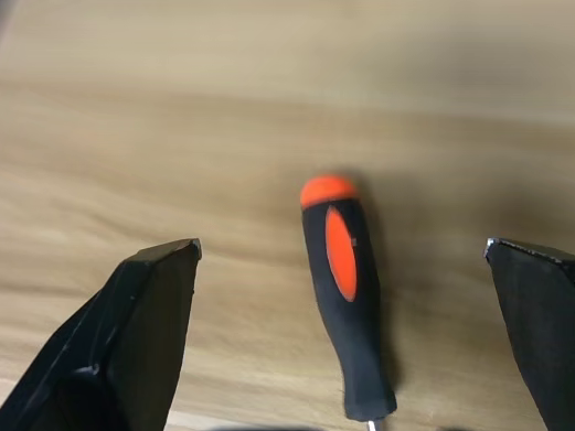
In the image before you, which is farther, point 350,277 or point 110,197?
point 110,197

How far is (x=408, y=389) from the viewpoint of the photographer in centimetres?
16.0

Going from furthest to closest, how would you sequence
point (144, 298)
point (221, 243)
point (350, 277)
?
point (221, 243) → point (350, 277) → point (144, 298)

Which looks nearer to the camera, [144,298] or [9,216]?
[144,298]

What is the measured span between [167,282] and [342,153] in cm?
12.2

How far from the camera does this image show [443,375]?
15.8cm

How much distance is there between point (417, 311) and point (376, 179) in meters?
0.057

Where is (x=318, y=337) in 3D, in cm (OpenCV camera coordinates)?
(1.2, 4.8, 17.1)

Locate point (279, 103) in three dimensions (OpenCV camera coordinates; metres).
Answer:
(-0.003, -0.052, 0.201)

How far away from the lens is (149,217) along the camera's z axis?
198 millimetres

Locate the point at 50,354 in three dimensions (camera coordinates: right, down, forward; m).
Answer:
(-0.035, 0.020, 0.065)

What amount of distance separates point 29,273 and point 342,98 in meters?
0.162

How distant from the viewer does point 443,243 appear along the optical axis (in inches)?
6.70

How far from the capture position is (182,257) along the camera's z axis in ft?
0.308

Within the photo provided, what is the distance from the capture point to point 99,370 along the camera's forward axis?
0.062 metres

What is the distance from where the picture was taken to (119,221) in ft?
0.656

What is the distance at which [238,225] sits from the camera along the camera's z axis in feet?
0.617

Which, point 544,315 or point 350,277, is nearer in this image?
point 544,315

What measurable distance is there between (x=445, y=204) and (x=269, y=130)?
3.28 inches

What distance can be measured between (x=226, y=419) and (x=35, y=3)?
9.72 inches

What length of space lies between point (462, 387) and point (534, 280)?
91 mm

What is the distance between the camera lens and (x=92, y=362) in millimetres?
62

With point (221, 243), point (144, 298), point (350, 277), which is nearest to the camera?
point (144, 298)
